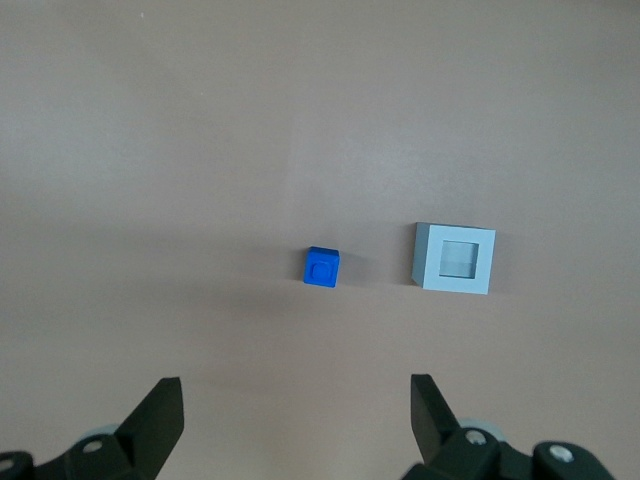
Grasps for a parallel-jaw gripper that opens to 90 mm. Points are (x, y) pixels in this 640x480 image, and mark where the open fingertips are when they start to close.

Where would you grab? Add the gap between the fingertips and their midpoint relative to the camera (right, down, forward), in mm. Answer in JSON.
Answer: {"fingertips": [[299, 263], [344, 270]], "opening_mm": 67, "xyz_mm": [-4, 39, 569]}

